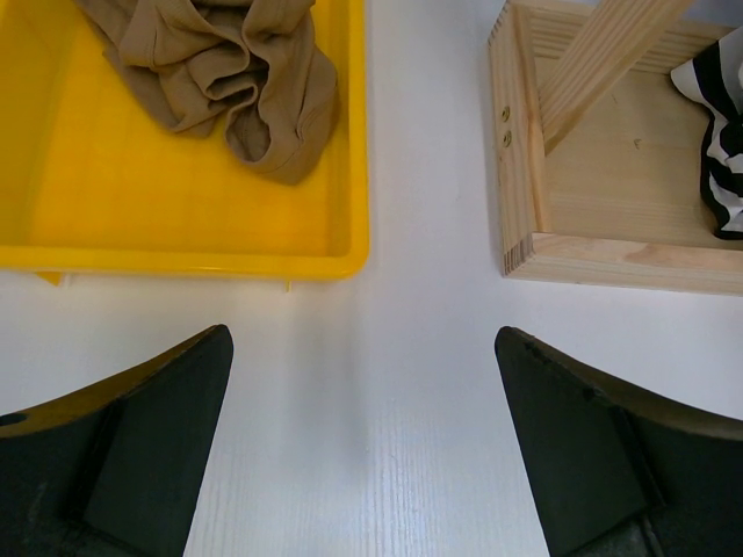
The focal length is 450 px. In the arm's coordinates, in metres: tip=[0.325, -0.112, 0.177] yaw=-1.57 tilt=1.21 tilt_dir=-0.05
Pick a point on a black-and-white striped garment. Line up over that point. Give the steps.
Black-and-white striped garment: at (711, 78)
Spot straight below the gripper: (331, 393)
Error right in the picture ≈ 0.318 m
Error up in the picture ≈ 0.276 m
Picture right, in the arm's axes = (cos(yaw), sin(yaw)) = (cos(-1.57), sin(-1.57)) = (0.001, -1.000)
Picture up, in the arm's axes = (-sin(yaw), cos(yaw)) = (1.000, 0.001)
Move = error right × picture right + error up × picture up = 0.318 × (0.001, -1.000) + 0.276 × (1.000, 0.001) = (0.276, -0.318) m
Goal = tip + move = (0.325, -0.112) + (0.276, -0.318) = (0.601, -0.430) m
Distance to move = √(0.276² + (-0.318)²) = 0.421 m
Already lined up (within 0.02 m)? 0.421 ≥ 0.02, so no
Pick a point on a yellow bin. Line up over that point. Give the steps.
Yellow bin: at (107, 194)
Spot straight below the gripper: (331, 393)
Error right in the picture ≈ -0.167 m
Error up in the picture ≈ 0.133 m
Picture right, in the arm's axes = (cos(yaw), sin(yaw)) = (cos(-1.57), sin(-1.57)) = (0.001, -1.000)
Picture up, in the arm's axes = (-sin(yaw), cos(yaw)) = (1.000, 0.001)
Move = error right × picture right + error up × picture up = -0.167 × (0.001, -1.000) + 0.133 × (1.000, 0.001) = (0.133, 0.167) m
Goal = tip + move = (0.325, -0.112) + (0.133, 0.167) = (0.458, 0.055) m
Distance to move = √(0.133² + 0.167²) = 0.213 m
Already lined up (within 0.02 m)? 0.213 ≥ 0.02, so no
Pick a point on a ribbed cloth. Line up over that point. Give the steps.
Ribbed cloth: at (194, 60)
Spot straight below the gripper: (331, 393)
Error right in the picture ≈ -0.109 m
Error up in the picture ≈ 0.217 m
Picture right, in the arm's axes = (cos(yaw), sin(yaw)) = (cos(-1.57), sin(-1.57)) = (0.001, -1.000)
Picture up, in the arm's axes = (-sin(yaw), cos(yaw)) = (1.000, 0.001)
Move = error right × picture right + error up × picture up = -0.109 × (0.001, -1.000) + 0.217 × (1.000, 0.001) = (0.217, 0.109) m
Goal = tip + move = (0.325, -0.112) + (0.217, 0.109) = (0.542, -0.003) m
Distance to move = √(0.217² + 0.109²) = 0.243 m
Already lined up (within 0.02 m)? 0.243 ≥ 0.02, so no
